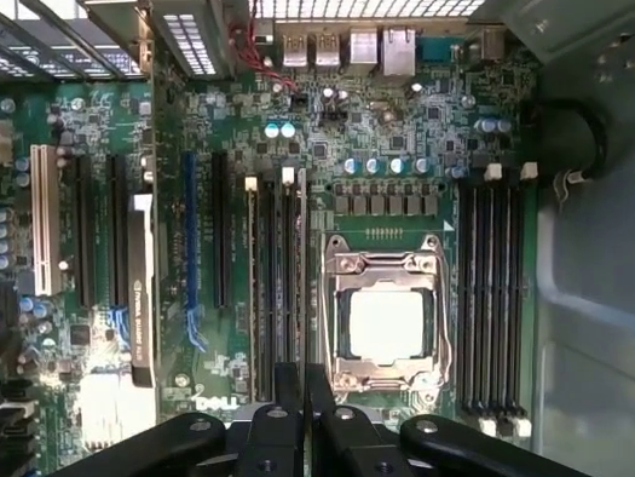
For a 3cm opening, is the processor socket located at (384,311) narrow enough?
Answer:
no
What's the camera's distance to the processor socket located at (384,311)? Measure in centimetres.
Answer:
approximately 28cm
